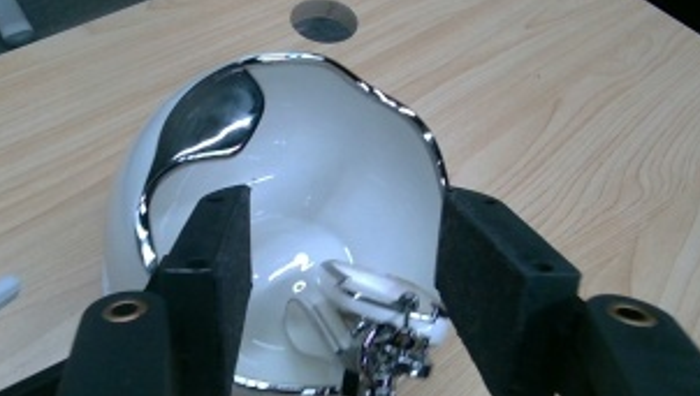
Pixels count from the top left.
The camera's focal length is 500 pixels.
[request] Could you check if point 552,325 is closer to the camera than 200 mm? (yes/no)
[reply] yes
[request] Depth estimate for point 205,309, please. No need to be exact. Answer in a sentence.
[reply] Its depth is about 76 mm.
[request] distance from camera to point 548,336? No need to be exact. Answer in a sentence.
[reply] It's roughly 79 mm from the lens.
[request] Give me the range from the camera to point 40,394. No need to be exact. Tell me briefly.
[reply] 62 mm from the camera.
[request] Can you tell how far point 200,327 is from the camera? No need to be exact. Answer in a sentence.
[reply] I'd estimate 76 mm.
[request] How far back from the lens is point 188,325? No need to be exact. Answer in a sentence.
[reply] That's 76 mm.
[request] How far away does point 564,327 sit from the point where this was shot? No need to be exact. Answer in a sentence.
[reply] I'd estimate 79 mm.
